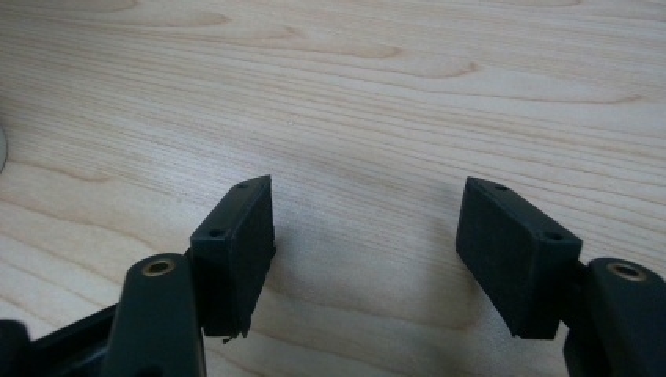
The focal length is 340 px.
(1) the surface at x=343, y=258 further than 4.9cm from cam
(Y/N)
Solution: Y
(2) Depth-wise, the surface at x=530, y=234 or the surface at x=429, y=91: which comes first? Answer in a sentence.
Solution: Of the surface at x=530, y=234 and the surface at x=429, y=91, the one in front from the camera's view is the surface at x=530, y=234.
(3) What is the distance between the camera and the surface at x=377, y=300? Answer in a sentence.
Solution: Looking through the camera, the surface at x=377, y=300 is about 9.9cm away.
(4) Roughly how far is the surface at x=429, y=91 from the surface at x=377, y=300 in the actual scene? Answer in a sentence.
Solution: The direct distance between the surface at x=429, y=91 and the surface at x=377, y=300 works out to 8.6cm.
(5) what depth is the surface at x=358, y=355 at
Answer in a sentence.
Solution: By my estimate, the surface at x=358, y=355 is 9.2cm from the camera.
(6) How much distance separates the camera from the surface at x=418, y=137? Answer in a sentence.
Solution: The distance between the lens and the surface at x=418, y=137 is 12.7cm.
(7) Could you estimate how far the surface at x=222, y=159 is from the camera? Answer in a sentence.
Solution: The camera is separated from the surface at x=222, y=159 by 12.4cm.
